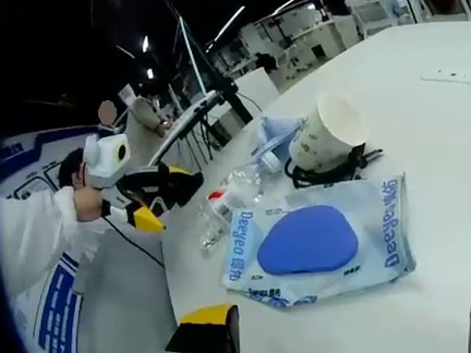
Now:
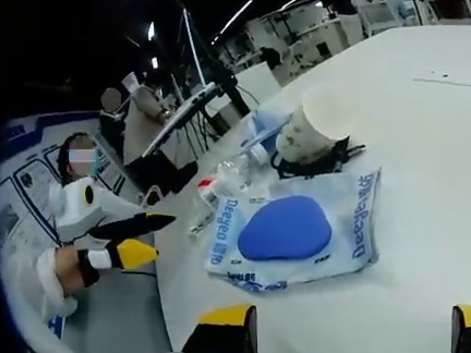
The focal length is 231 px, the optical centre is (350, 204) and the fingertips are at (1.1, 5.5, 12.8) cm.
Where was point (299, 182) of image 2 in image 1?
[317, 191]
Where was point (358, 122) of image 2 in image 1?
[371, 126]
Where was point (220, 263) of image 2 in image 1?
[239, 279]
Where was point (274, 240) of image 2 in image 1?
[297, 252]
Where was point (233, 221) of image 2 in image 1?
[250, 234]
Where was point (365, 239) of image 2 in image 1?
[398, 248]
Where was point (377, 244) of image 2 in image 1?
[412, 252]
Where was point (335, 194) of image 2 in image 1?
[358, 202]
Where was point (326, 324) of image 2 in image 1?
[362, 336]
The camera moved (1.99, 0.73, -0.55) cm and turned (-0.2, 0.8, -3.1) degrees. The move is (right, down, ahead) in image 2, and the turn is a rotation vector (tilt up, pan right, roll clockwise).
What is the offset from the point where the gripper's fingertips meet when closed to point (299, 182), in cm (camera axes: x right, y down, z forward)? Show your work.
In image 1: (317, 191)
Lens distortion: too large to triangulate
Estimated depth ≈ 25.1 cm
Right of the camera ≈ -5.7 cm
Down from the camera ≈ -2.5 cm
From the fingertips = (right, down, depth) - fingertips = (-5.7, -2.5, 25.1) - (1.1, 5.5, 12.8) = (-6.8, -8.0, 12.3) cm
Would the fingertips close on that exact spot? no
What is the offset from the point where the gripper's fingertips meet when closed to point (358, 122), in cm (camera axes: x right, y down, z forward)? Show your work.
In image 1: (371, 126)
Lens distortion: too large to triangulate
Estimated depth ≈ 32.8 cm
Right of the camera ≈ 1.2 cm
Down from the camera ≈ -12.2 cm
From the fingertips = (right, down, depth) - fingertips = (1.2, -12.2, 32.8) - (1.1, 5.5, 12.8) = (0.1, -17.7, 20.0) cm
Would the fingertips close on that exact spot? no
